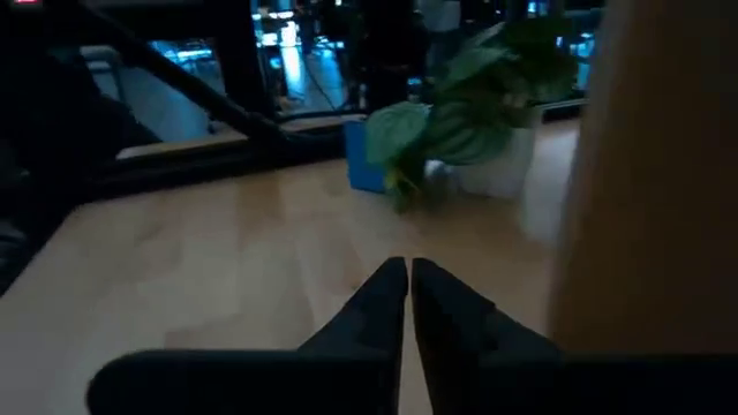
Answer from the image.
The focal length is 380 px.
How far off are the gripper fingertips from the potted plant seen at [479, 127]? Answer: Approx. 22.6 cm
